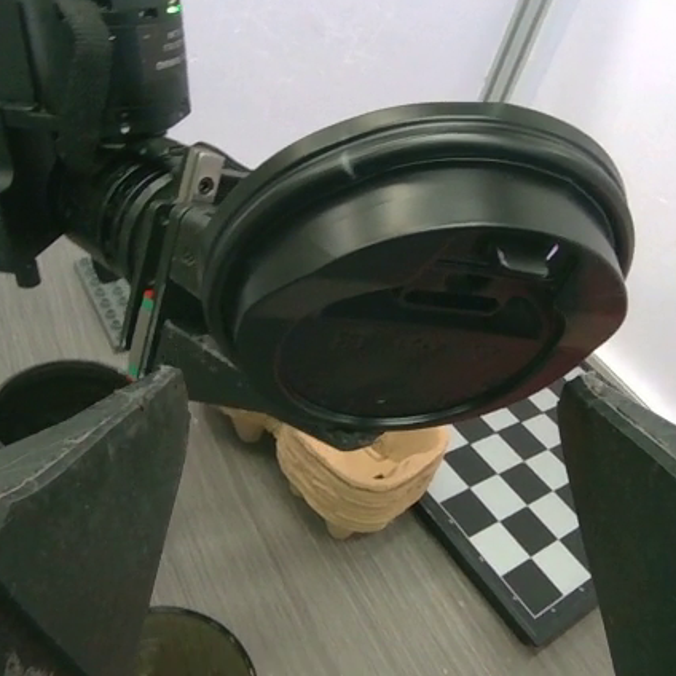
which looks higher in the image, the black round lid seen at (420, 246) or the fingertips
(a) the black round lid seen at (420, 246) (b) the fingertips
(a)
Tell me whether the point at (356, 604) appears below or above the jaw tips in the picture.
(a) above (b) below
(b)
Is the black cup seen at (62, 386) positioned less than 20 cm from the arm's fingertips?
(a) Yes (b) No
(b)
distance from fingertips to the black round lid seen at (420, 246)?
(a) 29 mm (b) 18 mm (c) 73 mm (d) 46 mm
(d)
